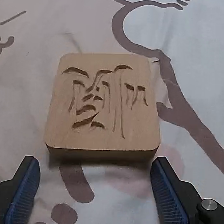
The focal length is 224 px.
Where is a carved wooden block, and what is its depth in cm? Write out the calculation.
Location: (103, 105)
Edges: (49, 105), (157, 111)
Span in the image = √((157 - 49)² + (111 - 105)²) = 108 px
Physical span ≈ 6.1 cm
Distance = focal length · physical span / span in the image = 224 · 6.1 / 108 = 12.7 cm
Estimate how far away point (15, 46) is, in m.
0.201
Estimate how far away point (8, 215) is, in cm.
7.0
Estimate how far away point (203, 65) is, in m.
0.161
